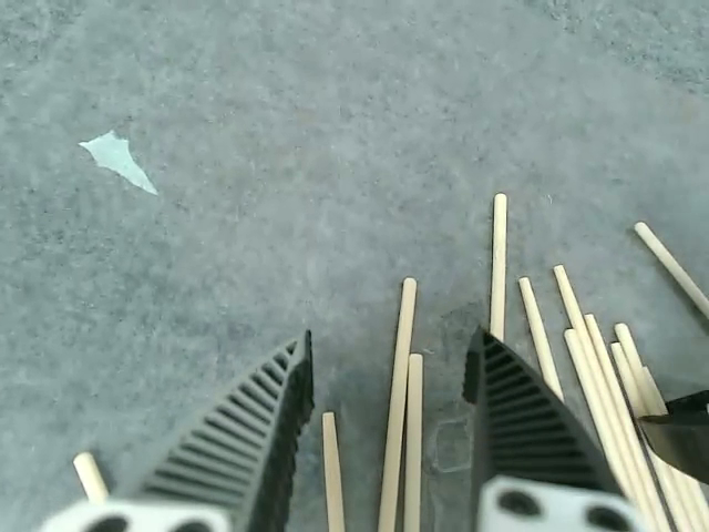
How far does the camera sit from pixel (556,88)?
Somewhere near 8.8 in.

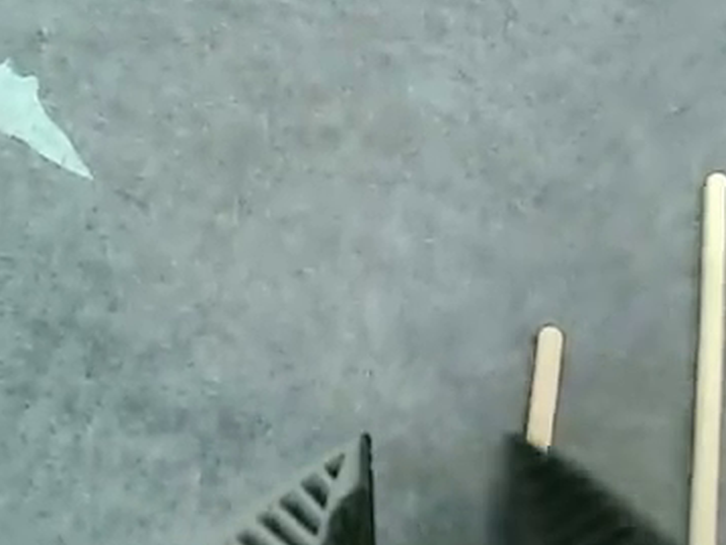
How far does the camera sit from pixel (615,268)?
Somewhere near 7.7 in.

